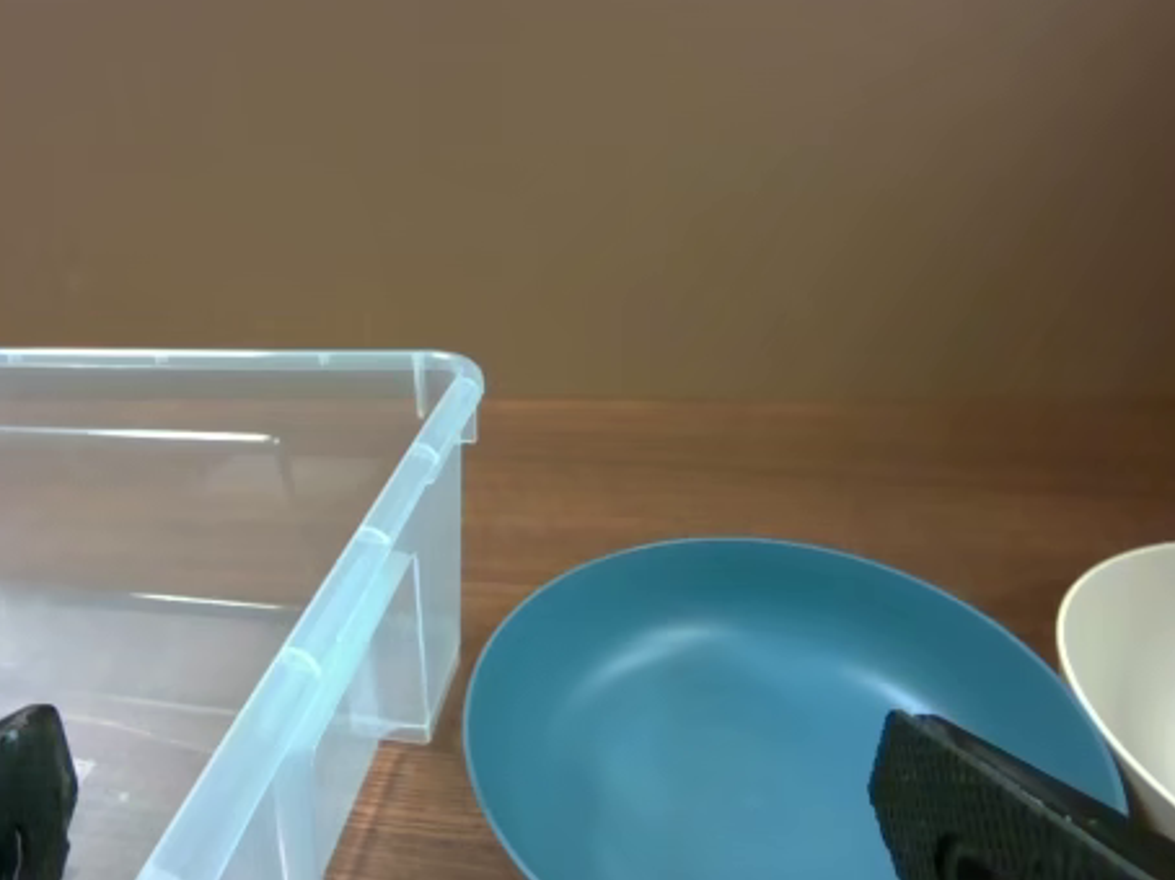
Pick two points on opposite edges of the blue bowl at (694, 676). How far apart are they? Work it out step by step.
True size ≈ 20.1 cm
Opposite edges: (464, 724), (1090, 724)
Size in the image = 1090 − 464 = 626 px
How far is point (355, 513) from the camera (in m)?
0.384
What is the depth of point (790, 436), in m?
0.556
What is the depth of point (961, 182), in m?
0.530
